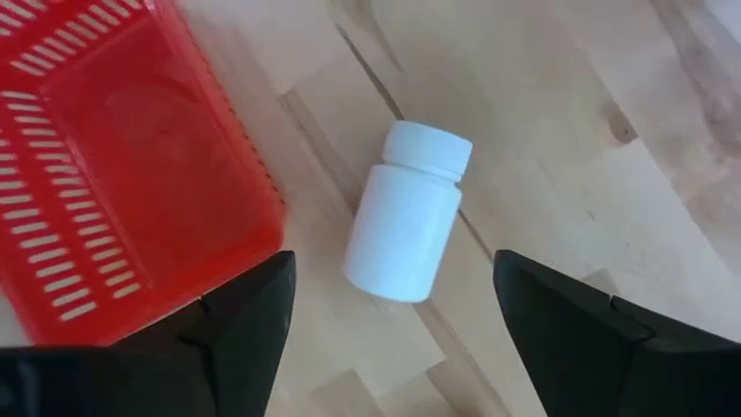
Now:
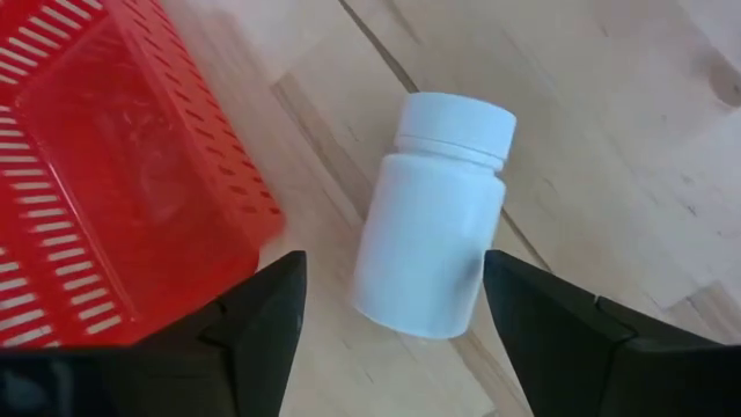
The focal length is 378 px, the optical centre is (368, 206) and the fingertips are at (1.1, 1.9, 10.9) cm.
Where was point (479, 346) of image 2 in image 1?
[435, 310]
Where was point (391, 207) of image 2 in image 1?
[380, 206]
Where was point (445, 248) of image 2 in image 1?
[417, 238]
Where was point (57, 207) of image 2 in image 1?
[82, 189]
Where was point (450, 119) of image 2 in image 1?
[426, 145]
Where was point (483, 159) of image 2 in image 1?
[448, 174]
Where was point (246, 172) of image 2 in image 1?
[261, 170]
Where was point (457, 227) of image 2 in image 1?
[427, 224]
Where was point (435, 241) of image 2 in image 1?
[411, 233]
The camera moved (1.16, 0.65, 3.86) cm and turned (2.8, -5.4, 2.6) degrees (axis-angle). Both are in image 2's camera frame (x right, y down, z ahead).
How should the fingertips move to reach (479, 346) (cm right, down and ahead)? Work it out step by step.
In image 1: (435, 310)
Lens distortion: small
Without the rotation = (435, 310) rotated by (-2.8, 5.4, -2.6) degrees = (479, 329)
Disparity in y = 329 - 346 = -17 px
Pixels from centre = 329 - 206 = 123 px
Depth = (focal length * move down - pixels from centre * move ahead) / disparity = (378 * 0.65 - 123 * 3.86) / (-17) = (245.7 - 474.78) / (-17) = -229.08 / (-17) = 13.5 cm
Right of the camera = (x - centre x) * depth / focal length = (479 - 368) * 13.5 / 378 = 4.0 cm
Down from the camera = (y - centre y) * depth / focal length = (346 - 206) * 13.5 / 378 = 5.0 cm
From the fingertips = (right, down, depth) - fingertips = (4.0, 5.0, 13.5) - (1.1, 1.9, 10.9) = (2.9, 3.1, 2.6) cm
Is that point where the fingertips would close? no
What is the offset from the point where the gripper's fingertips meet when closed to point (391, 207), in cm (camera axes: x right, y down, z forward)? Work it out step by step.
In image 1: (380, 206)
Lens distortion: small
Without the rotation = (380, 206) rotated by (-2.8, 5.4, -2.6) degrees = (416, 223)
Disparity in x = 416 - 391 = 25 px
Pixels from centre = 416 - 368 = 48 px
Depth = (focal length * move right - pixels from centre * move ahead) / disparity = (378 * 1.16 - 48 * 3.86) / 25 = (438.48 - 185.28) / 25 = 253.2 / 25 = 10.1 cm
Right of the camera = (x - centre x) * depth / focal length = (391 - 368) * 10.1 / 378 = 0.6 cm
Down from the camera = (y - centre y) * depth / focal length = (207 - 206) * 10.1 / 378 = 0.0 cm
From the fingertips = (right, down, depth) - fingertips = (0.6, 0.0, 10.1) - (1.1, 1.9, 10.9) = (-0.5, -1.9, -0.8) cm
Is that point where the fingertips would close? no
